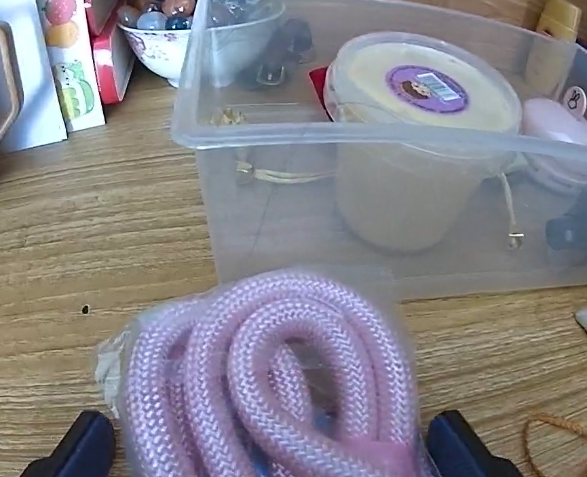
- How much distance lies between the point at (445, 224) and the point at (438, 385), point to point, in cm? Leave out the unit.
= 5.3
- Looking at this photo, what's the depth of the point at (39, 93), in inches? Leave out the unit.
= 7.7
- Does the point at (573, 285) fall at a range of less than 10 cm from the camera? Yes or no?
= No.
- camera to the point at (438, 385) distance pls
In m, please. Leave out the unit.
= 0.127
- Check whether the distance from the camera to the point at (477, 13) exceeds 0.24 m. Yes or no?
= Yes.
